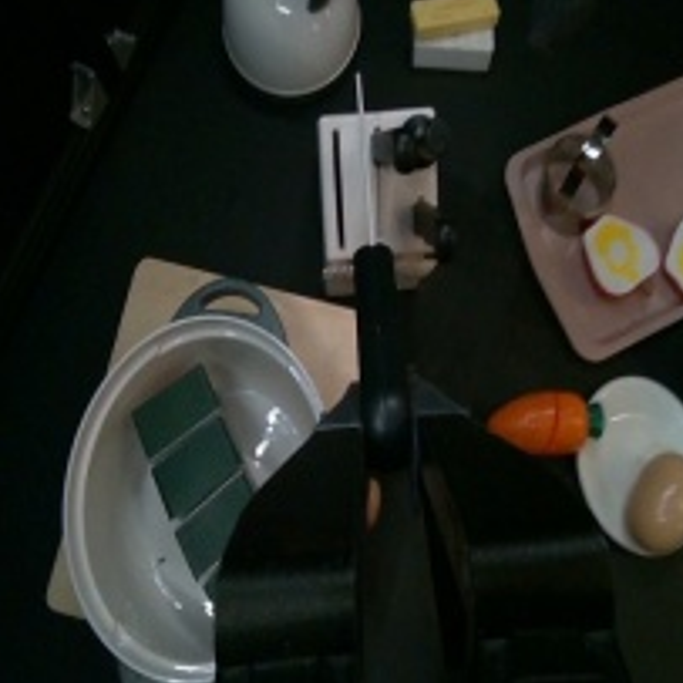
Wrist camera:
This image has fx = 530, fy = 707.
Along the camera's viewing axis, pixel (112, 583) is 234 millimetres out.
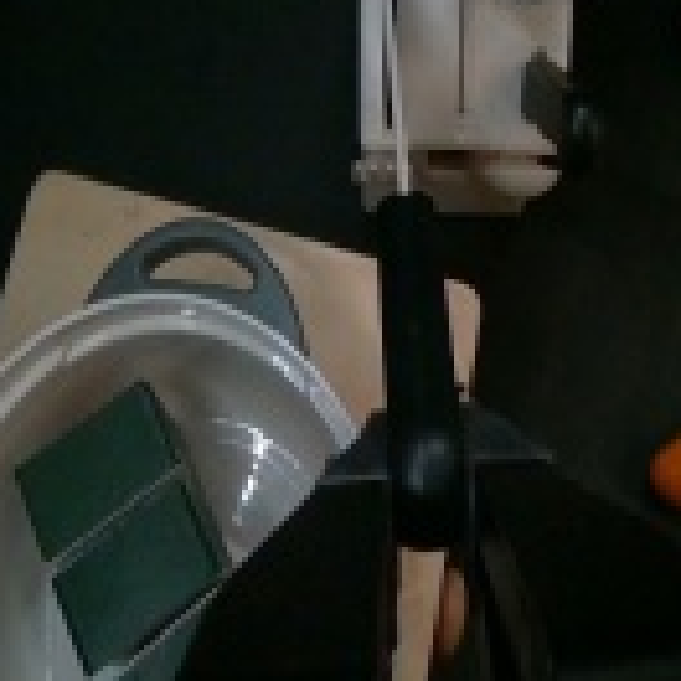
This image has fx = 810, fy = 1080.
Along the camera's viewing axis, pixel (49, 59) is 389 millimetres out.
